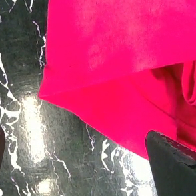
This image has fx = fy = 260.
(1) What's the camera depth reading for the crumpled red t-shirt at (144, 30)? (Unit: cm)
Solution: 20.8 centimeters
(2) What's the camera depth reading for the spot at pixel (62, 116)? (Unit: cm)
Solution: 29.5 centimeters
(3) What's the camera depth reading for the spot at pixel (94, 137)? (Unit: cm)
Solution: 29.7 centimeters
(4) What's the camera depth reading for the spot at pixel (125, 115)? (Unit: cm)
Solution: 26.7 centimeters
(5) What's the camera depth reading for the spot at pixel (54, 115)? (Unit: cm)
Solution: 29.5 centimeters
